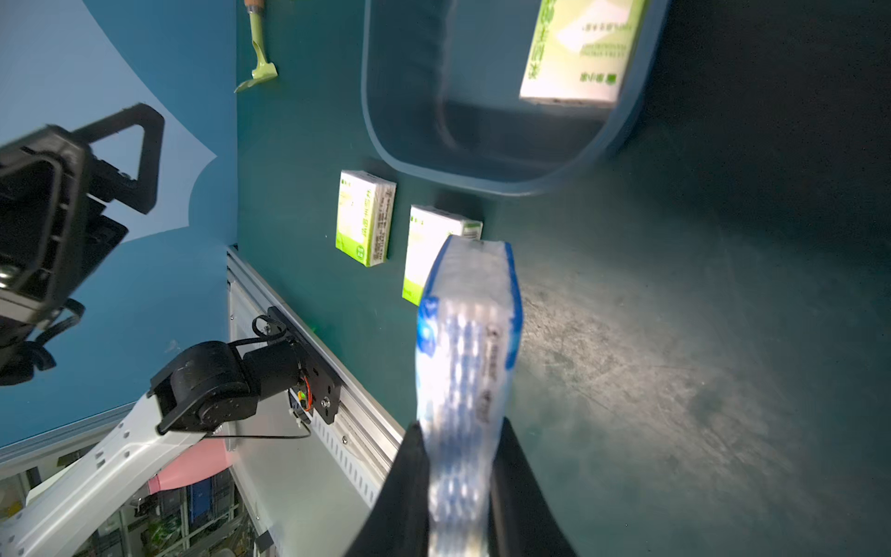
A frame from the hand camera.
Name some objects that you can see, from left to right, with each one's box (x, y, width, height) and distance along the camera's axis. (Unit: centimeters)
1. yellow green hand tool: [235, 0, 43, 93]; 40.7 cm
2. green white box: [336, 171, 60, 96]; 27.5 cm
3. dark blue plastic bin: [362, 0, 308, 195]; 23.5 cm
4. green white box: [403, 205, 80, 100]; 23.2 cm
5. green white box: [520, 0, 126, 106]; 15.5 cm

